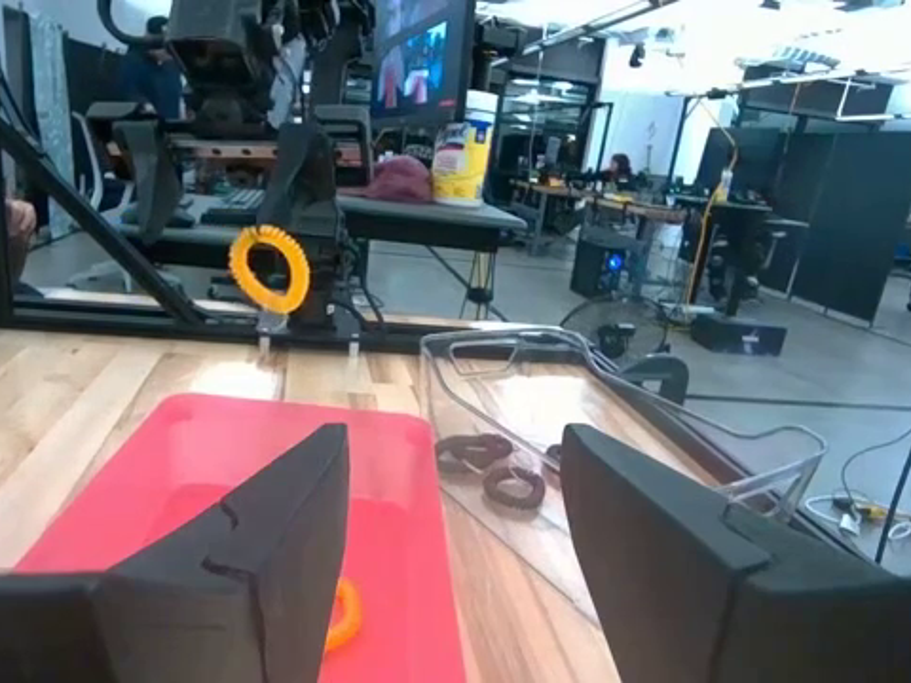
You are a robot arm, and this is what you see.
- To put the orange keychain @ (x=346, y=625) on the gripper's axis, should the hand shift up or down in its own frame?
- down
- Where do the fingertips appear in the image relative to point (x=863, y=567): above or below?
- above
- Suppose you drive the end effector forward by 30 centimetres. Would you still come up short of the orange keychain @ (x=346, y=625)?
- no
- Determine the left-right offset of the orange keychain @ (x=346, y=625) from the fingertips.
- left: 4.2 centimetres
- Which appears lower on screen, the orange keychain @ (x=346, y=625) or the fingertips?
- the orange keychain @ (x=346, y=625)
